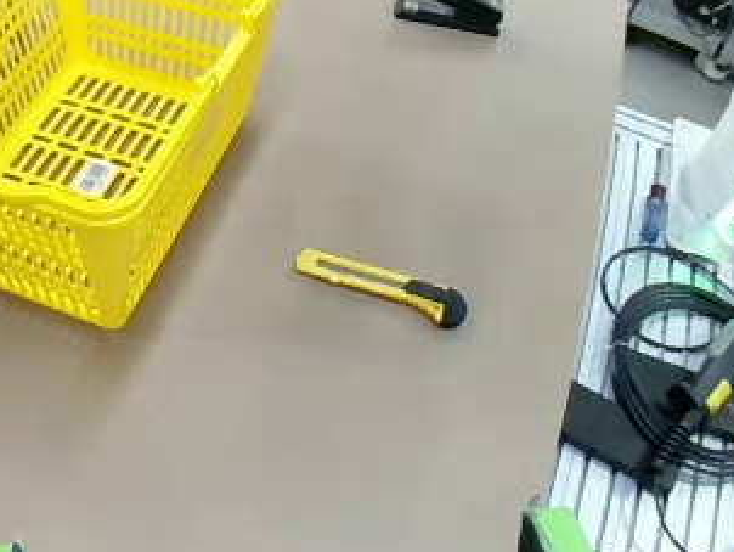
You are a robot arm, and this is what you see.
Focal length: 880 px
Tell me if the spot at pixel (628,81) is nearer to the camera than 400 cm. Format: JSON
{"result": true}
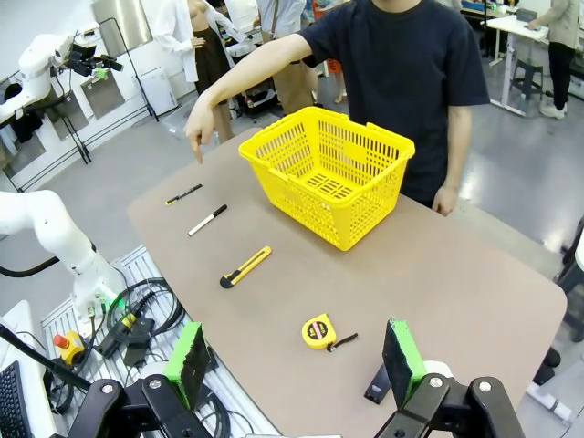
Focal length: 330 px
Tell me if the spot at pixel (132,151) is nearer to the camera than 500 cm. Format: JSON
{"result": true}
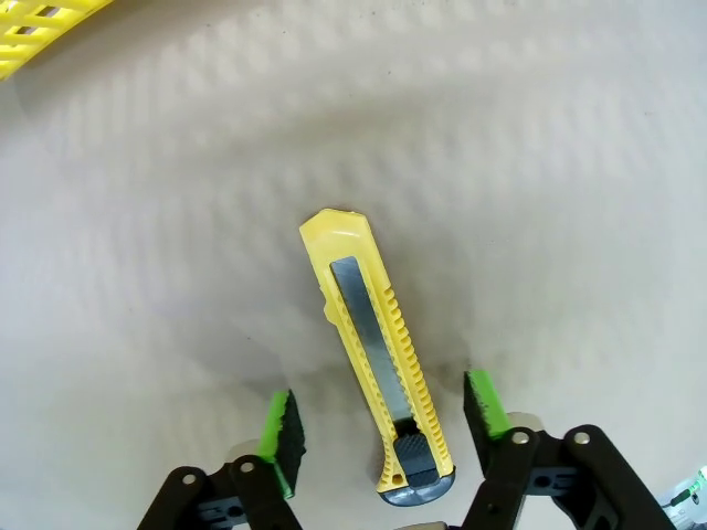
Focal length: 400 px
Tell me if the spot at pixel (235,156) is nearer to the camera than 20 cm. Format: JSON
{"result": true}
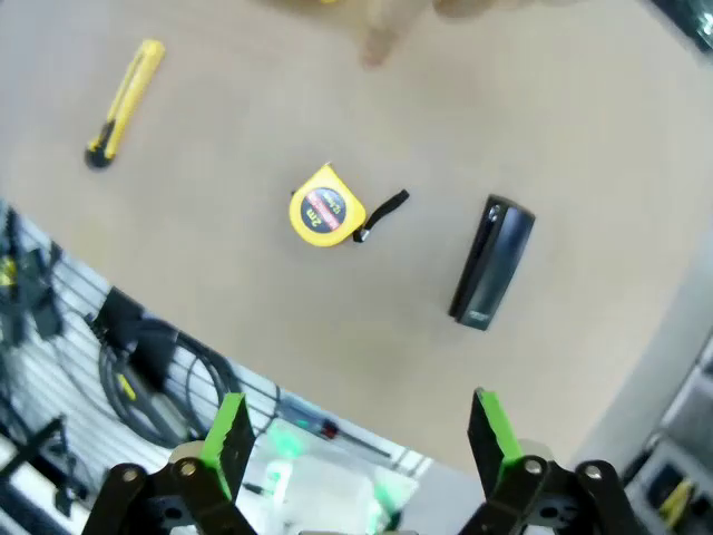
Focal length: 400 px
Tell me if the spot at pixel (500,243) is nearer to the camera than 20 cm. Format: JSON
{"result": false}
